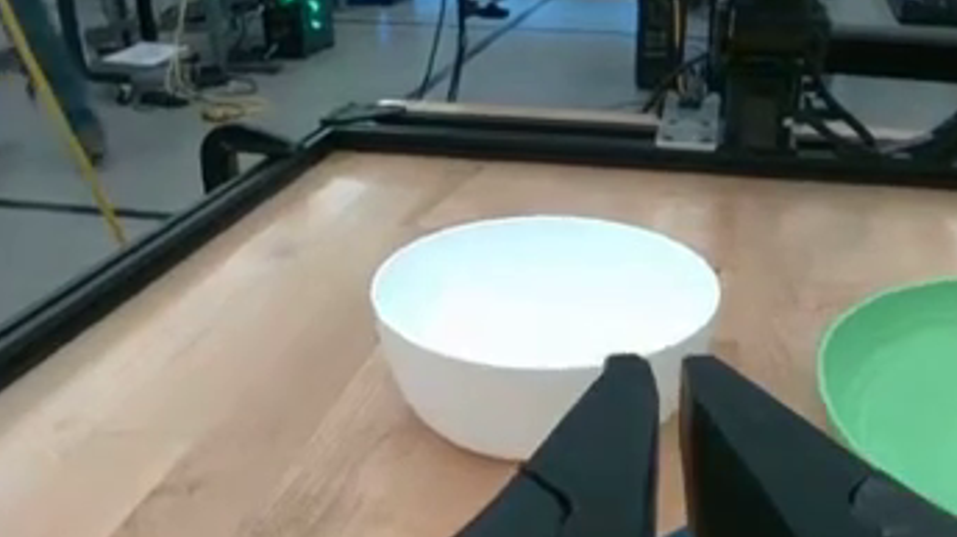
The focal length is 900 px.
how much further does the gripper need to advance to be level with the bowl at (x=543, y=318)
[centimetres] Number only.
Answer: 33.7
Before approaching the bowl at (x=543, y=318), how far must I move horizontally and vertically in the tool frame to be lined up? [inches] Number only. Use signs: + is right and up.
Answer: -1.4, -5.6
